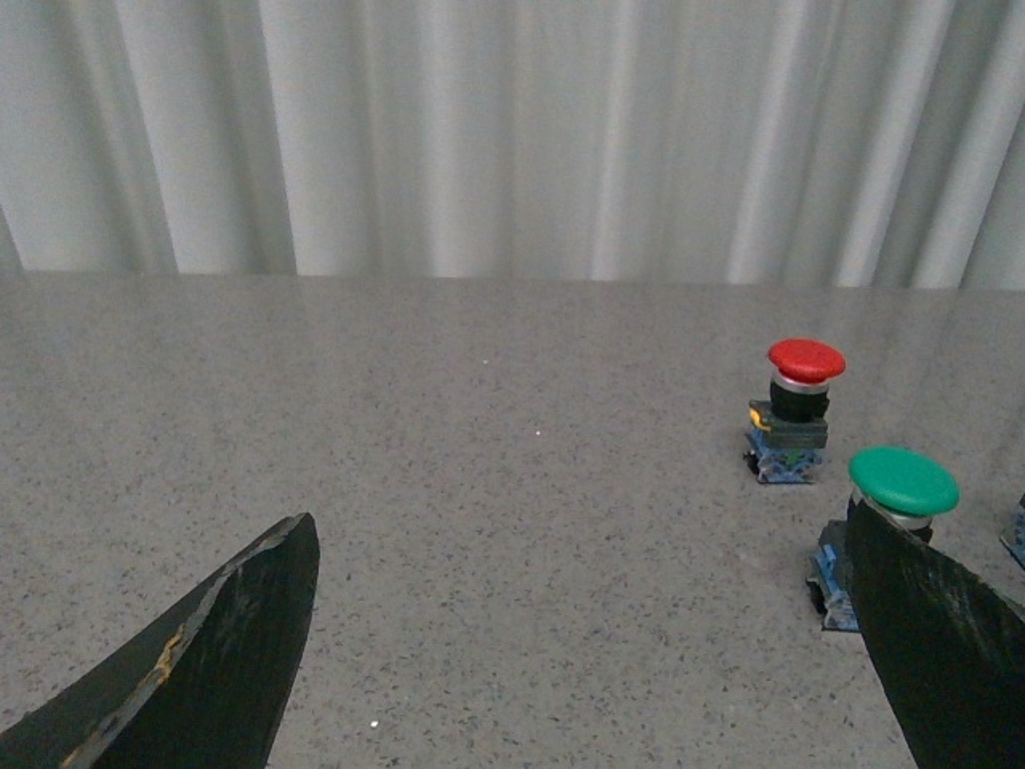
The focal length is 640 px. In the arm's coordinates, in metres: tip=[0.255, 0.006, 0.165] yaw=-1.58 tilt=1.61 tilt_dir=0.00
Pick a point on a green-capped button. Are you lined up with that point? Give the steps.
Green-capped button: at (902, 479)
Going straight down, the gripper lands: below the image
Error right in the image ≈ 0.143 m
Error up in the image ≈ 0.121 m
Image right, in the arm's axes = (cos(yaw), sin(yaw)) = (cos(-1.58), sin(-1.58)) = (-0.009, -1.000)
Image up, in the arm's axes = (-sin(yaw), cos(yaw)) = (1.000, -0.009)
Move = error right × image right + error up × image up = 0.143 × (-0.009, -1.000) + 0.121 × (1.000, -0.009) = (0.120, -0.144) m
Target = tip + move = (0.255, 0.006) + (0.120, -0.144) = (0.375, -0.138) m
Length of the move = √(0.120² + (-0.144)²) = 0.187 m
Lined up (within 0.02 m)? 0.187 ≥ 0.02, so no
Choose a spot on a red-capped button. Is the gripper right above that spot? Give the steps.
Red-capped button: at (806, 361)
Going straight down, the gripper lands: below the image
Error right in the image ≈ 0.143 m
Error up in the image ≈ 0.218 m
Image right, in the arm's axes = (cos(yaw), sin(yaw)) = (cos(-1.58), sin(-1.58)) = (-0.009, -1.000)
Image up, in the arm's axes = (-sin(yaw), cos(yaw)) = (1.000, -0.009)
Move = error right × image right + error up × image up = 0.143 × (-0.009, -1.000) + 0.218 × (1.000, -0.009) = (0.217, -0.145) m
Target = tip + move = (0.255, 0.006) + (0.217, -0.145) = (0.472, -0.139) m
Length of the move = √(0.217² + (-0.145)²) = 0.261 m
Lined up (within 0.02 m)? 0.261 ≥ 0.02, so no
